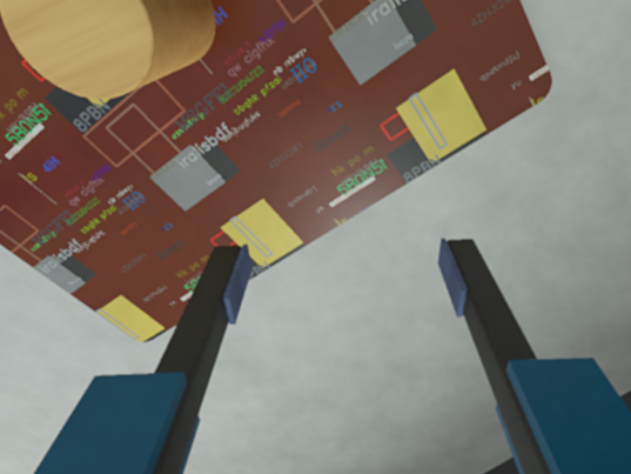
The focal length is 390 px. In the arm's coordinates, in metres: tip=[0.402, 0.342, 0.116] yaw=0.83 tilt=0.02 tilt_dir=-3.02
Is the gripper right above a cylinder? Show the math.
Cylinder: pixel (102, 14)
Going straight down, the gripper lands at: (345, 137)
Error right in the picture ≈ -0.093 m
Error up in the picture ≈ 0.080 m
Picture right, in the arm's axes = (cos(yaw), sin(yaw)) = (cos(0.83), sin(0.83)) = (0.675, 0.738)
Picture up, in the arm's axes = (-sin(yaw), cos(yaw)) = (-0.738, 0.675)
Move = error right * picture right + error up * picture up = -0.093 * (0.675, 0.738) + 0.080 * (-0.738, 0.675) = (-0.122, -0.015) m
New position = tip + move = (0.402, 0.342) + (-0.122, -0.015) = (0.280, 0.327) m
Distance to move = sqrt((-0.122)^2 + (-0.015)^2) = 0.123 m
Lined up (within 0.02 m)? 0.123 >= 0.02, so no
